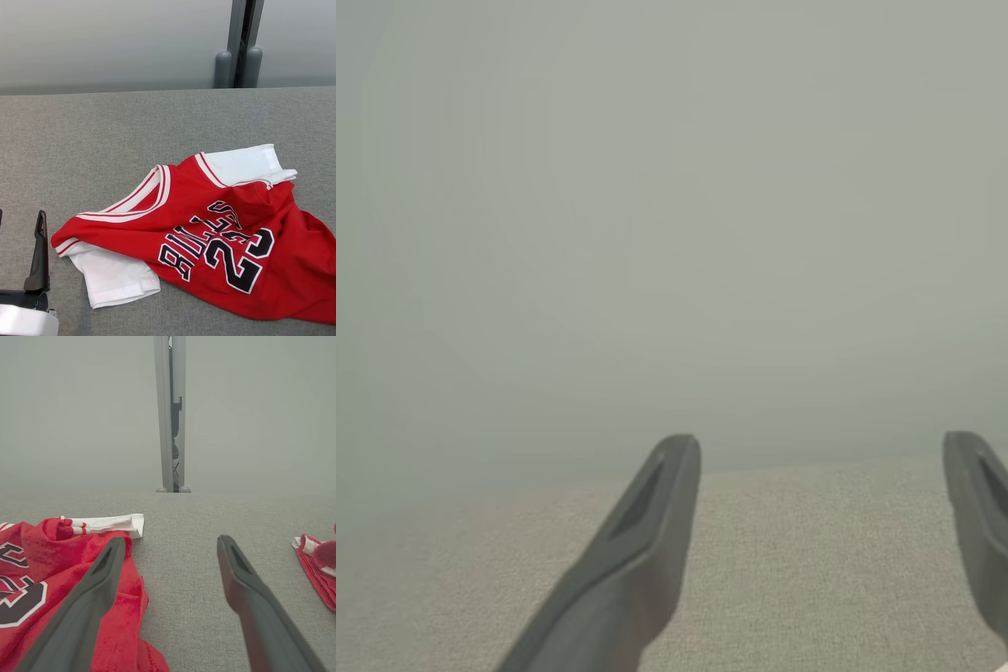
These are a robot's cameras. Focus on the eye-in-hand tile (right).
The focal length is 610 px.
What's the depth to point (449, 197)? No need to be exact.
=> The camera is 72 centimetres from point (449, 197).
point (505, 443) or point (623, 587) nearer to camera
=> Point (623, 587) is in front.
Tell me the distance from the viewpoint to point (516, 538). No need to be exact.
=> 43 centimetres from the camera.
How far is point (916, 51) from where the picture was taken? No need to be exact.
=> It's 60 centimetres away.
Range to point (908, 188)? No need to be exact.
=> Its depth is about 64 centimetres.
